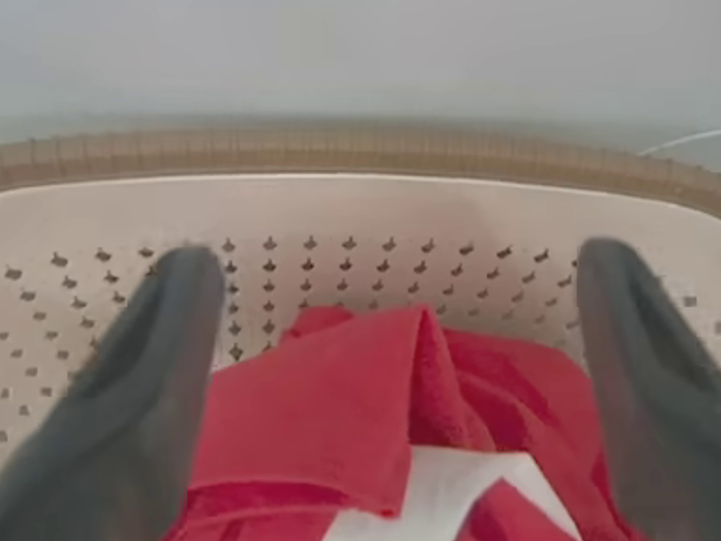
Q: Could you tell me how far apart pixel (557, 122) and the basket located at (321, 156) really are? (Unit: cm)
A: Looks like 7.7 cm.
Q: For this image, determine the depth of the basket located at (321, 156). (Unit: cm)
A: I'd say 28.0 cm.
Q: How far does the camera sit from pixel (321, 287)? (Unit: cm)
A: About 31.8 cm from the camera.
Q: Please determine how far apart pixel (73, 184) and pixel (321, 287) are. (Unit: cm)
A: Approximately 9.0 cm.
Q: Depth estimate for pixel (73, 184), please. (Unit: cm)
A: Estimated at 27.7 cm.
Q: Checking: how far is pixel (281, 128) from my camera right now? (Unit: cm)
A: Roughly 28.5 cm from the viewpoint.
Q: What's the depth to pixel (557, 122)? (Unit: cm)
A: Approximately 28.9 cm.
